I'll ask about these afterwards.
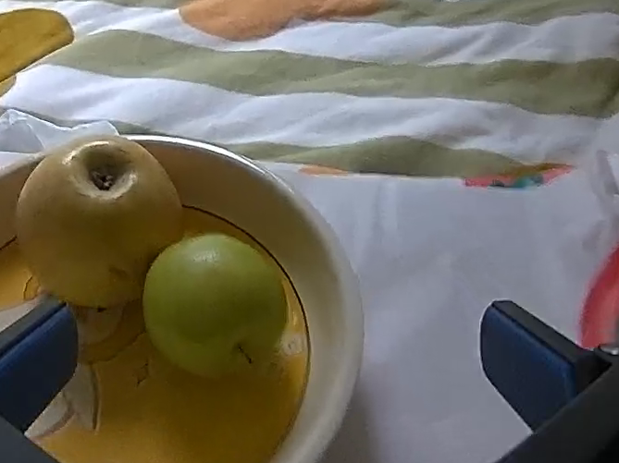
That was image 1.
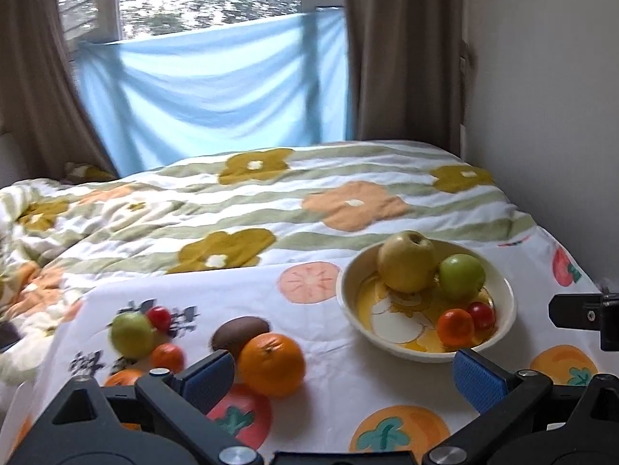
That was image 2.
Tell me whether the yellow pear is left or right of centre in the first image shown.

left

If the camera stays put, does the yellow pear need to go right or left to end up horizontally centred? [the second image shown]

left

